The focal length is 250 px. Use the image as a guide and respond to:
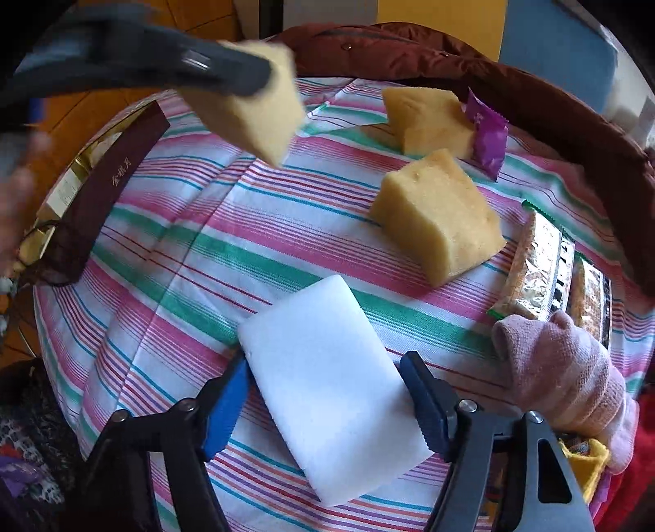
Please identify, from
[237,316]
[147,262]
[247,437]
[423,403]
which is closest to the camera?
[423,403]

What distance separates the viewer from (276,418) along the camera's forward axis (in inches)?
3.82

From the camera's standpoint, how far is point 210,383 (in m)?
0.088

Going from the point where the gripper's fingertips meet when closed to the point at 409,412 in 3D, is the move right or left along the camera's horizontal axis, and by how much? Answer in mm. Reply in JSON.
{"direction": "right", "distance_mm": 34}

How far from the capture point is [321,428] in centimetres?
9.3

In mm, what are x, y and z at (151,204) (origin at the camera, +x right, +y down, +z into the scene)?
(-165, -78, 186)

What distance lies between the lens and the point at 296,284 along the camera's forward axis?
0.138m

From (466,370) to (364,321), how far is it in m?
0.063

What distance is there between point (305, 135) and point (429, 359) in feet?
0.642

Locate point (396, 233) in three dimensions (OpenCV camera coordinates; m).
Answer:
(0.040, -0.030, 0.138)

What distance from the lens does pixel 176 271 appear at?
147 mm

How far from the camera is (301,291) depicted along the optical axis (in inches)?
4.74

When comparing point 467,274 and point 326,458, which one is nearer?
point 326,458

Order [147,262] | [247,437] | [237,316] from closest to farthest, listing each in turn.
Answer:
[247,437] → [237,316] → [147,262]

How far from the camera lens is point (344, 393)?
9.9cm

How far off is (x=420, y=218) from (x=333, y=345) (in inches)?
2.91

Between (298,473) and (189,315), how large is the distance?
0.351 ft

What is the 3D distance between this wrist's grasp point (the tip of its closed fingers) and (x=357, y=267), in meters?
0.051

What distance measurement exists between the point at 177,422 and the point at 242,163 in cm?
18.8

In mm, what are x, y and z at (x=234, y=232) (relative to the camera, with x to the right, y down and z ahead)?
(-60, -36, 155)

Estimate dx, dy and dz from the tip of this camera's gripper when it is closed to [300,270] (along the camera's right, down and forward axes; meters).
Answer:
(-0.015, -0.046, 0.012)

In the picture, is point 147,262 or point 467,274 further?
point 147,262

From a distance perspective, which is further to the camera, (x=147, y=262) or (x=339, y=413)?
(x=147, y=262)

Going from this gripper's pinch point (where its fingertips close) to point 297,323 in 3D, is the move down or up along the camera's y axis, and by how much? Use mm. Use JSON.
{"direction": "up", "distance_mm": 20}

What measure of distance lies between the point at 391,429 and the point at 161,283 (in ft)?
0.531

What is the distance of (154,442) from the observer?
0.186 feet

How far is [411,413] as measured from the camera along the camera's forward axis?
94 millimetres
